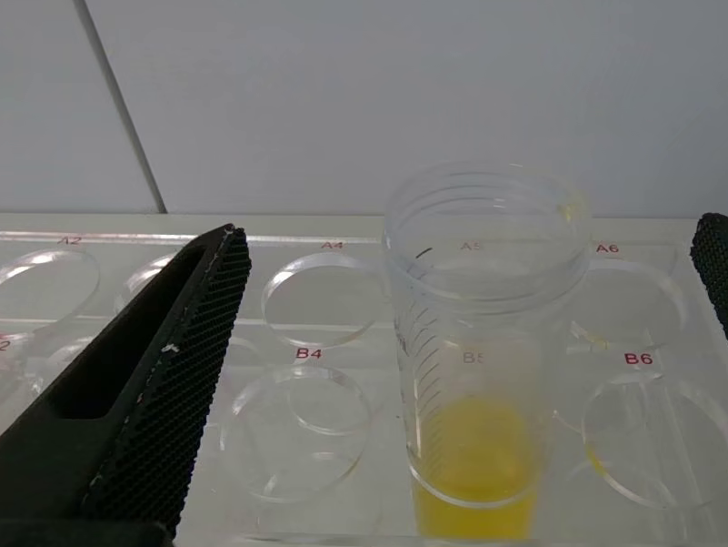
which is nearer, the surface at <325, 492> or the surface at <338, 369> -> It looks like the surface at <325, 492> is nearer.
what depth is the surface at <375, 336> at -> 220 mm from the camera.
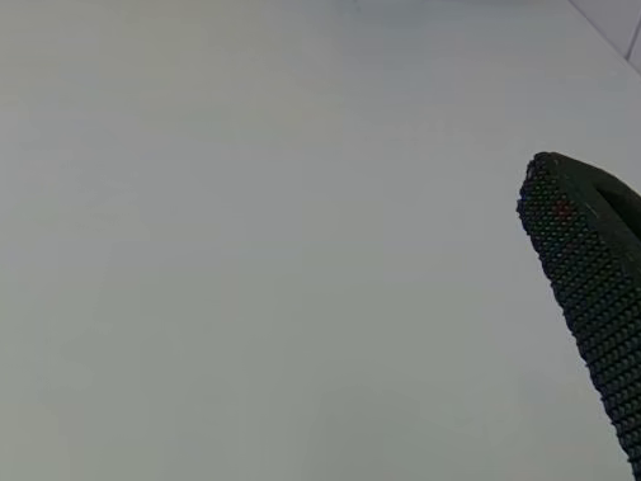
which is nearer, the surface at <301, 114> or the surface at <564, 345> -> It looks like the surface at <564, 345> is nearer.
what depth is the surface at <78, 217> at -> 334 mm from the camera.
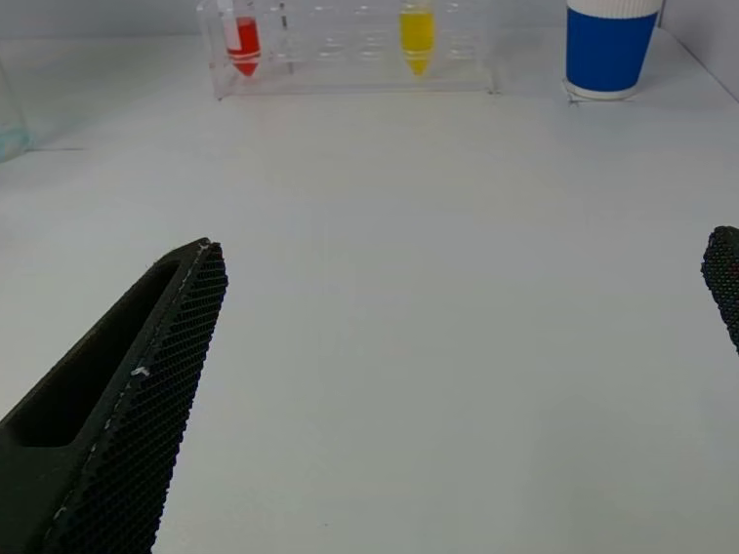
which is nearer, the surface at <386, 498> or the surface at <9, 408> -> It looks like the surface at <386, 498> is nearer.
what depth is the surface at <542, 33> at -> 643 mm from the camera.
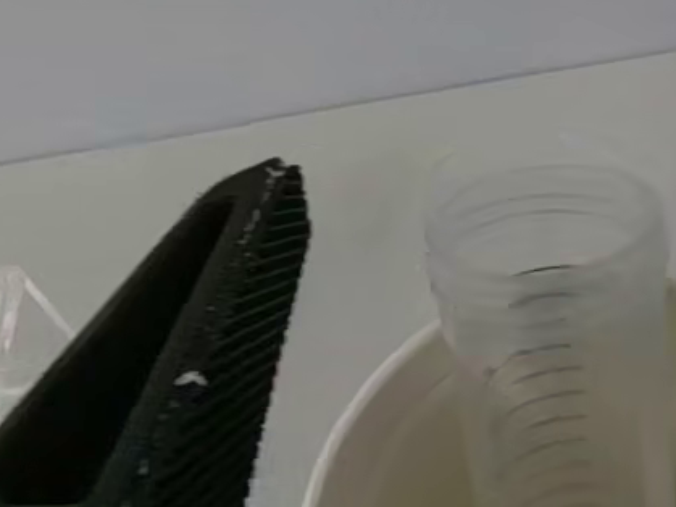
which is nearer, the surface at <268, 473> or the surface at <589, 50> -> It looks like the surface at <268, 473> is nearer.
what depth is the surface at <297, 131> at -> 312 mm from the camera.
